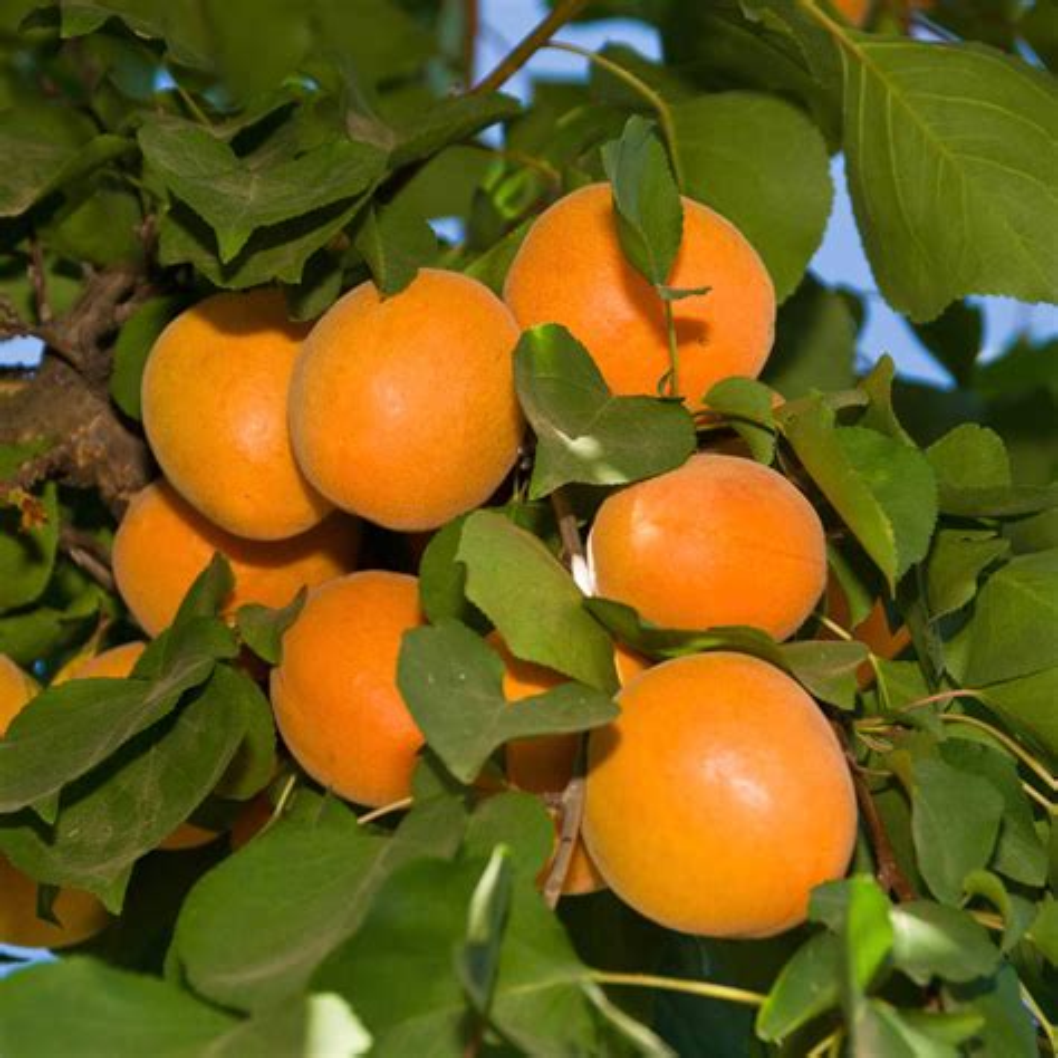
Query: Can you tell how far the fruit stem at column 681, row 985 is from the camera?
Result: ~0.466 metres.
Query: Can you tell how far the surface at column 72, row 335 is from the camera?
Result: ~0.631 metres.
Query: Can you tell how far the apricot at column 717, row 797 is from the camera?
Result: ~0.479 metres.
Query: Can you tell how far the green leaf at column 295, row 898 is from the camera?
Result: ~0.467 metres.
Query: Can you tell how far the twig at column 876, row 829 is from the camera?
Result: ~0.510 metres.
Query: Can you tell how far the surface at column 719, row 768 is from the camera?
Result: ~0.481 metres.
